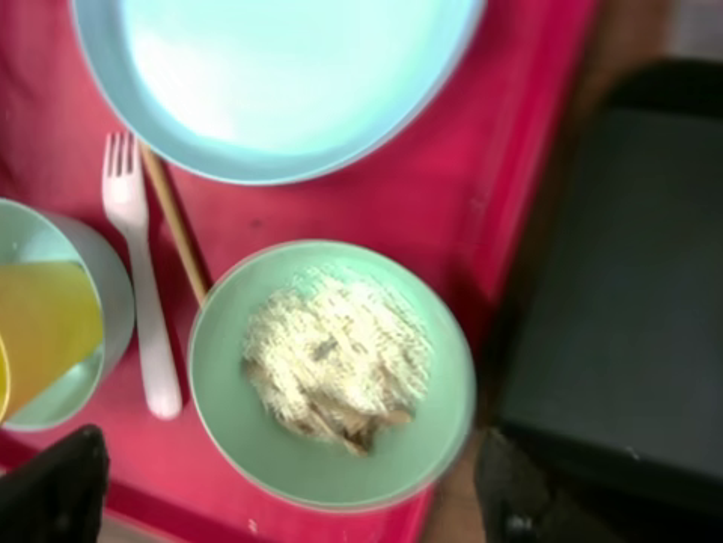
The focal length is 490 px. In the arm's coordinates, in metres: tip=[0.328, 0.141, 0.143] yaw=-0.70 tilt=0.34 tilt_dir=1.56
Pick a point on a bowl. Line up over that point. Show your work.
Bowl: at (303, 469)
Where the gripper would land: (357, 299)
Error right in the picture ~ -0.022 m
Error up in the picture ~ -0.078 m
Picture right, in the arm's axes = (cos(yaw), sin(yaw)) = (cos(-0.70), sin(-0.70)) = (0.765, -0.644)
Picture up, in the arm's axes = (-sin(yaw), cos(yaw)) = (0.644, 0.765)
Move = error right * picture right + error up * picture up = -0.022 * (0.765, -0.644) + (-0.078) * (0.644, 0.765) = (-0.067, -0.046) m
Target = tip + move = (0.328, 0.141) + (-0.067, -0.046) = (0.261, 0.095) m
Length of the move = sqrt((-0.067)**2 + (-0.046)**2) = 0.081 m
Lined up already (within 0.02 m)? 0.081 >= 0.02, so no
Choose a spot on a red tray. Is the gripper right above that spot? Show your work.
Red tray: at (427, 202)
Where the gripper would land: (357, 299)
Error right in the picture ~ 0.029 m
Error up in the picture ~ 0.044 m
Picture right, in the arm's axes = (cos(yaw), sin(yaw)) = (cos(-0.70), sin(-0.70)) = (0.765, -0.644)
Picture up, in the arm's axes = (-sin(yaw), cos(yaw)) = (0.644, 0.765)
Move = error right * picture right + error up * picture up = 0.029 * (0.765, -0.644) + 0.044 * (0.644, 0.765) = (0.051, 0.015) m
Target = tip + move = (0.328, 0.141) + (0.051, 0.015) = (0.379, 0.156) m
Length of the move = sqrt(0.051**2 + 0.015**2) = 0.053 m
Lined up (within 0.02 m)? 0.053 >= 0.02, so no
